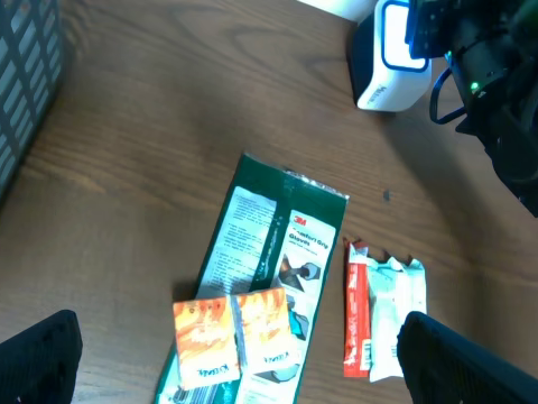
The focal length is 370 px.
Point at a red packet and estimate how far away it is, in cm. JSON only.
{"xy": [358, 349], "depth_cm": 39.6}
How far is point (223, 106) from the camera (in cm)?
44.9
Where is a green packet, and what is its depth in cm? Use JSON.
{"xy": [272, 242], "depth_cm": 40.6}
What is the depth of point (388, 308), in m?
0.403
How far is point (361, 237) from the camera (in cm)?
44.8
